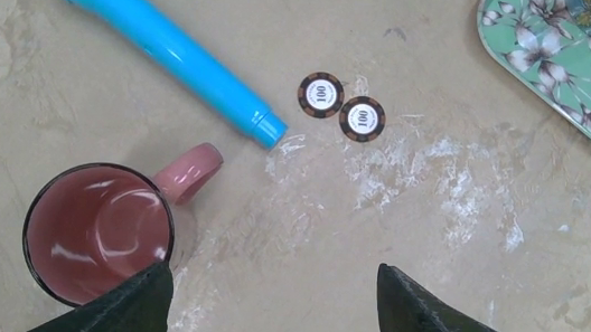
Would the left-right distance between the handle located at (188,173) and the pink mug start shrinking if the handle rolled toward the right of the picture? no
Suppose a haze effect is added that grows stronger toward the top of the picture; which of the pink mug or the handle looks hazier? the handle
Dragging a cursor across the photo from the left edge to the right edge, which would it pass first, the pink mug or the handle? the pink mug
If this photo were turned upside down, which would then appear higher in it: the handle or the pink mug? the pink mug
